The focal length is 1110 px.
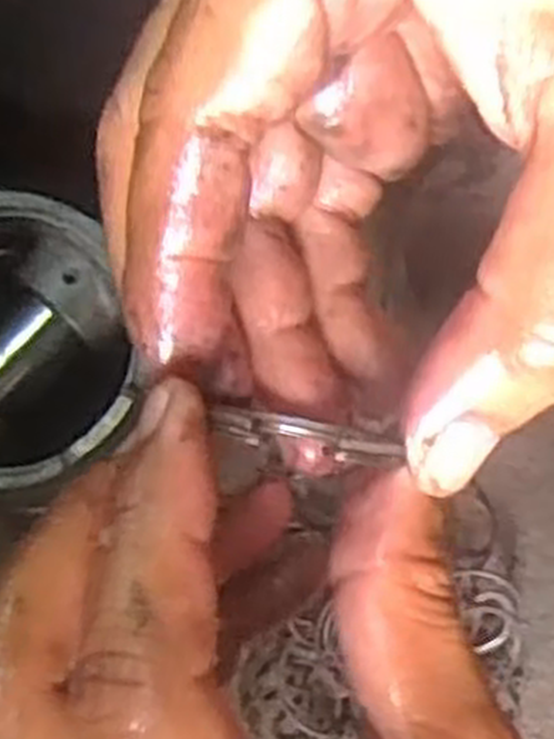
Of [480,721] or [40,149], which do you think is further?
[40,149]

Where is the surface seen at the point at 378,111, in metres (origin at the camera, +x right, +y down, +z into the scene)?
(0.017, -0.044, 0.197)

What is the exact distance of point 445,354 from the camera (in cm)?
16.2

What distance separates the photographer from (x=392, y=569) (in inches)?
6.83

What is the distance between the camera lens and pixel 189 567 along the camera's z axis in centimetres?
14.9

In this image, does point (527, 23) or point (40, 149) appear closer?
point (527, 23)

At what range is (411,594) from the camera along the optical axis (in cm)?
17.3

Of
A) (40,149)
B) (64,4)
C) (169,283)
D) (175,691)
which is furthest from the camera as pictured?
(40,149)

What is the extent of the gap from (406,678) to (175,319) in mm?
65

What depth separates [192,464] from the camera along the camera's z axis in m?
0.16

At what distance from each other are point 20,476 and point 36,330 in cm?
5.6

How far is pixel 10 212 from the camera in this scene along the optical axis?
0.35m

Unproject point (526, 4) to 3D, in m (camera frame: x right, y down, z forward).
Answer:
(0.033, -0.049, 0.155)

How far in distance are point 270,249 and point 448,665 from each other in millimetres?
77

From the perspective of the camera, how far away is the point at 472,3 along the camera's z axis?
6.18 inches

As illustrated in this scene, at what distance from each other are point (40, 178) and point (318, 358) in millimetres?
253

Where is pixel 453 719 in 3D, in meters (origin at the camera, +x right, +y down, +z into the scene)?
(0.026, 0.052, 0.166)

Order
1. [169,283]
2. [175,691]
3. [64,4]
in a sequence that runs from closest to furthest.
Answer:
[175,691] → [169,283] → [64,4]

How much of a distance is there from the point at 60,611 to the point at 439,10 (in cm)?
10.0

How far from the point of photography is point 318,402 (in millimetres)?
194

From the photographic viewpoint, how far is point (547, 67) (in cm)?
15.7

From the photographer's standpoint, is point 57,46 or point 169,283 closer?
point 169,283
